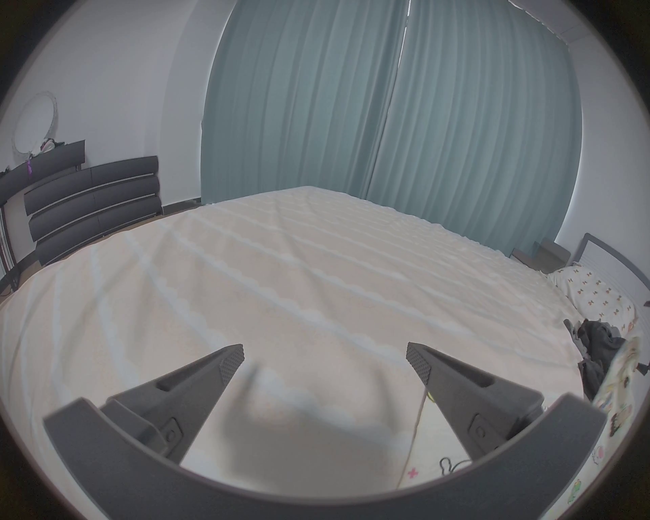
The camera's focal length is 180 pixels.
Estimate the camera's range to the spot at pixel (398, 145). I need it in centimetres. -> 95
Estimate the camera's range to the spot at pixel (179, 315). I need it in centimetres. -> 13
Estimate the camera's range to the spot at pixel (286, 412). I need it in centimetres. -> 9
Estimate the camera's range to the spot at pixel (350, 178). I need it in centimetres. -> 113
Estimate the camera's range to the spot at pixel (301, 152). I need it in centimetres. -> 116
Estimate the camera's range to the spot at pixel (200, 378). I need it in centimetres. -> 5
